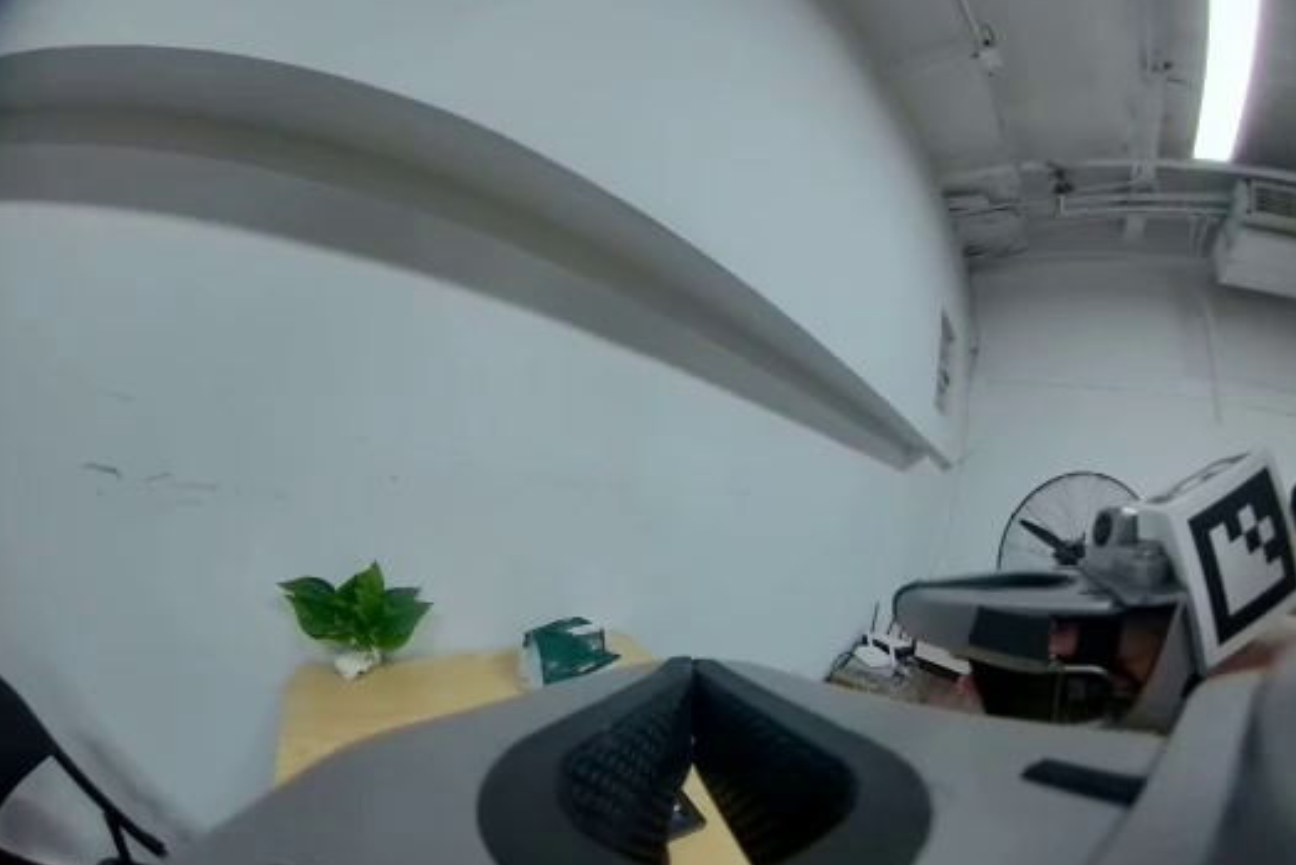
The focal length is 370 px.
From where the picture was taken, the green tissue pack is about 55.4 cm away.
